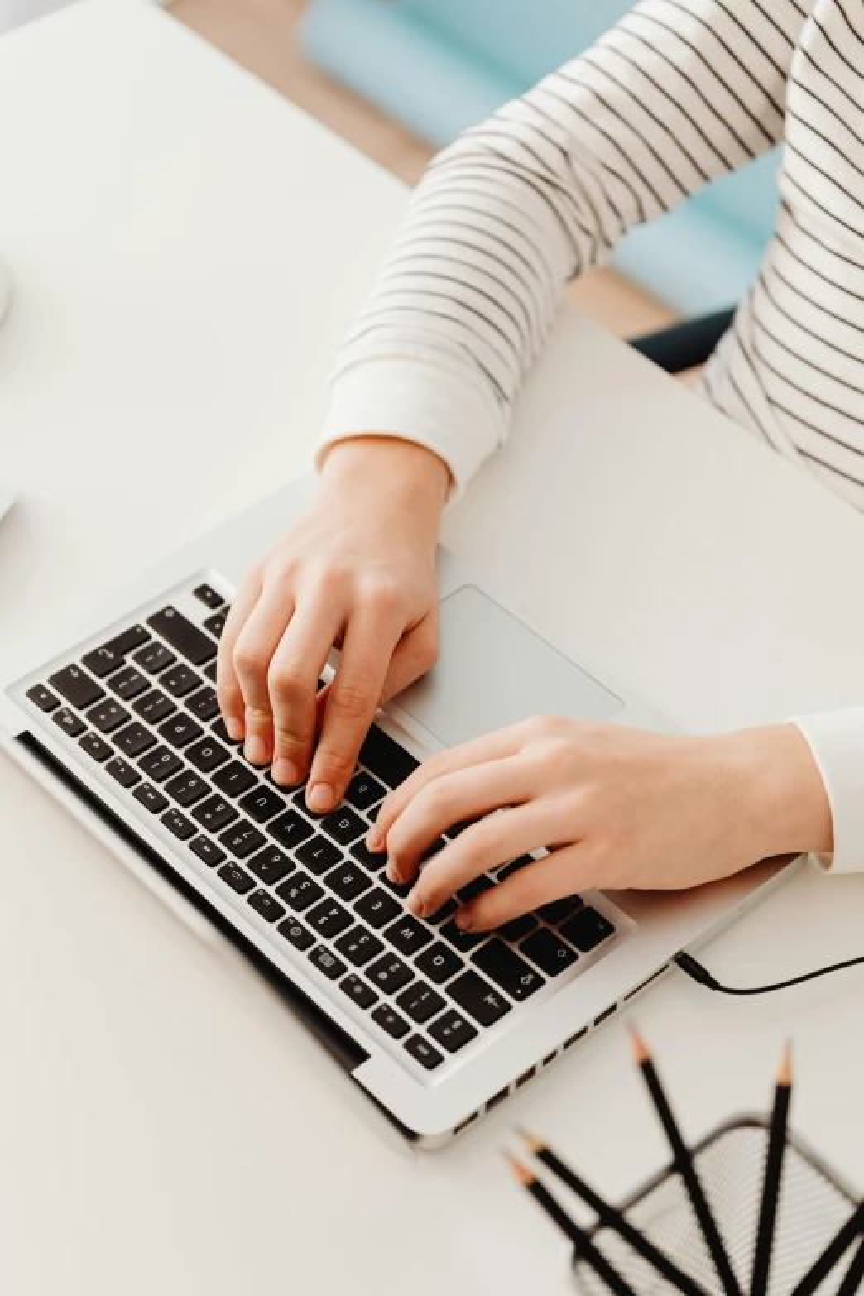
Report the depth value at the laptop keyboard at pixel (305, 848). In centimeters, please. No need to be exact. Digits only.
89
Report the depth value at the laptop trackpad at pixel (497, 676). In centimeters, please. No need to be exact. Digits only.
96
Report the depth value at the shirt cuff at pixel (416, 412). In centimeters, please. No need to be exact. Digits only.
103
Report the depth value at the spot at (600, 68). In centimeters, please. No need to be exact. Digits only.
111
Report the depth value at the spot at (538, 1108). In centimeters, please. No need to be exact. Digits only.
84
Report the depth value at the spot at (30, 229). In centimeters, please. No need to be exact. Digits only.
114
